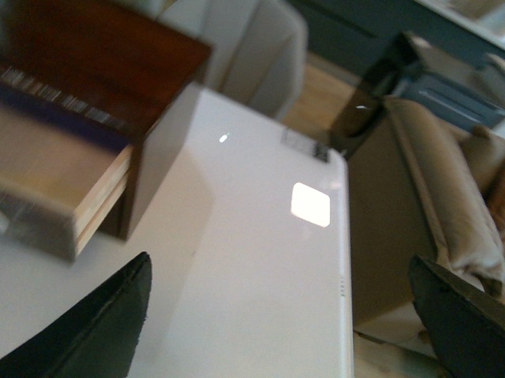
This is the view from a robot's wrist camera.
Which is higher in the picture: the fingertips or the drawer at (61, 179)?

The drawer at (61, 179) is higher in the picture.

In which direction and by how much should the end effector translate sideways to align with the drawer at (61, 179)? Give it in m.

From here, 0.211 m left.

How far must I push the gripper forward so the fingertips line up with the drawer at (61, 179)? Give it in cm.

21.7 cm forward.

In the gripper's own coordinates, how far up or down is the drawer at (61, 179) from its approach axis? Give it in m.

Go 0.083 m down.

